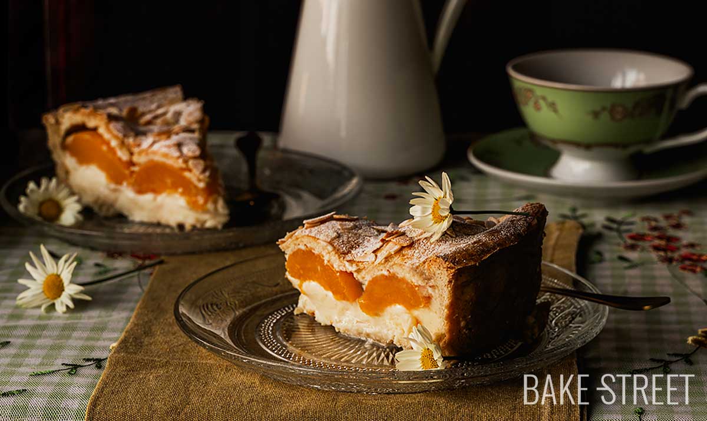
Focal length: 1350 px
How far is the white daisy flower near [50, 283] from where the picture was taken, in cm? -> 66.1 centimetres
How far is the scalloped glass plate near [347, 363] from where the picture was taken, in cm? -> 58.2 centimetres
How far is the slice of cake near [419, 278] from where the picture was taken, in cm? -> 57.5 centimetres
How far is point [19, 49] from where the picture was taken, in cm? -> 96.1 centimetres
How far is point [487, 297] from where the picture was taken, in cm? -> 57.6 centimetres
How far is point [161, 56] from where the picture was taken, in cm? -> 97.6 centimetres
